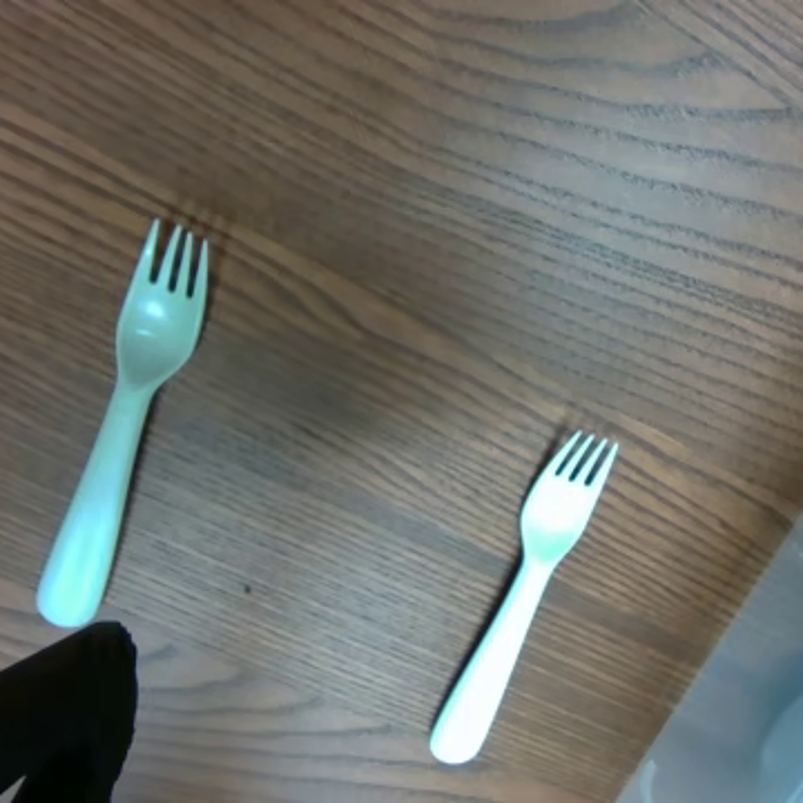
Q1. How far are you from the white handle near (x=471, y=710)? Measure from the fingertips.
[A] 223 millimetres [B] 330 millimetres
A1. [A] 223 millimetres

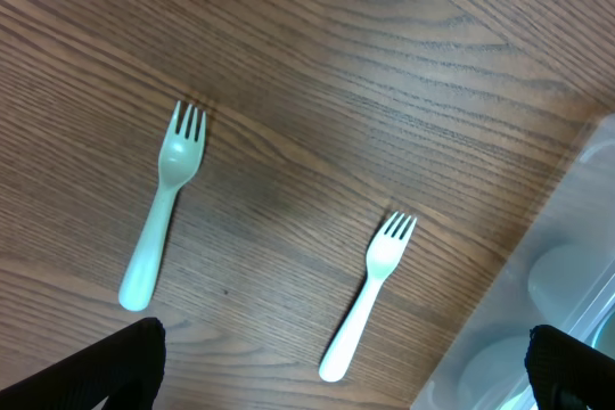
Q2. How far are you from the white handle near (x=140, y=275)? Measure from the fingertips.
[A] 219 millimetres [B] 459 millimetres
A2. [A] 219 millimetres

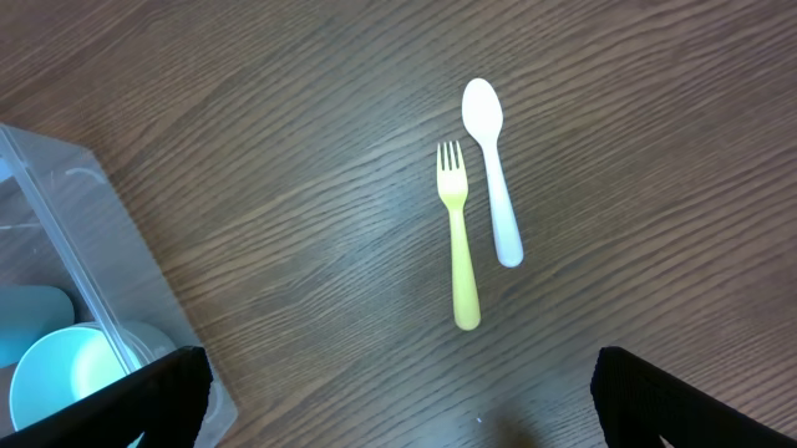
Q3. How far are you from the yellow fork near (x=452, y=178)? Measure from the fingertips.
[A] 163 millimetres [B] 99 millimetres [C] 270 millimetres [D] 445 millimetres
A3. [C] 270 millimetres

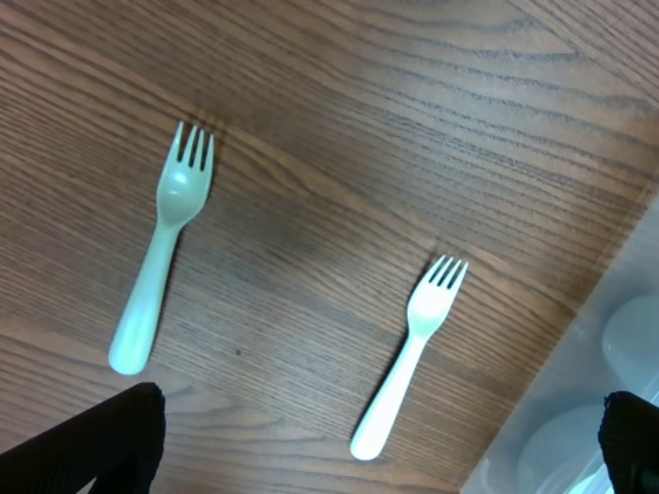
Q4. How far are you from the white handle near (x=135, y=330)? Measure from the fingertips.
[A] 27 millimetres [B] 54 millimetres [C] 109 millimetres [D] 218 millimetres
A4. [D] 218 millimetres

